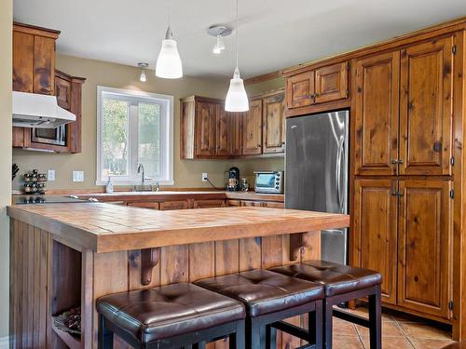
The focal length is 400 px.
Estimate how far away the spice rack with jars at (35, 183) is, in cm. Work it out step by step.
Edges: (35, 169), (35, 194)
Physical span ≈ 26.7 cm
Span in the image = 194 − 169 = 25 px
Depth = focal length × physical span / span in the image = 400 × 26.7 / 25 = 427.2 cm
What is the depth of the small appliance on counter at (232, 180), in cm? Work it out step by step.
Edges: (234, 166), (233, 190)
Physical span ≈ 35.5 cm
Span in the image = √((234 − 233)² + (190 − 166)²) = 24 px
Depth = focal length × physical span / span in the image = 400 × 35.5 / 24 = 591.7 cm
